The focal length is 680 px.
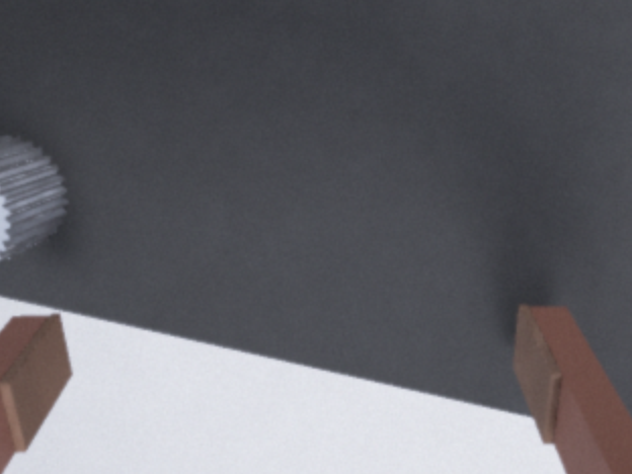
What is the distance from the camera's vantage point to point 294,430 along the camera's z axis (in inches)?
44.80

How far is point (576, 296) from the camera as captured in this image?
116mm

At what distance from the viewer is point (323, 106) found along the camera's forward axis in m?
0.12

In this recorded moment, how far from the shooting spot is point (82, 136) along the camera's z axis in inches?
5.14

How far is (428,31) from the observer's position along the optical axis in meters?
0.11

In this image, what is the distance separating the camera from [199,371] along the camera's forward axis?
1.15 meters

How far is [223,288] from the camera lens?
13.3 centimetres

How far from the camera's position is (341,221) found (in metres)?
0.12
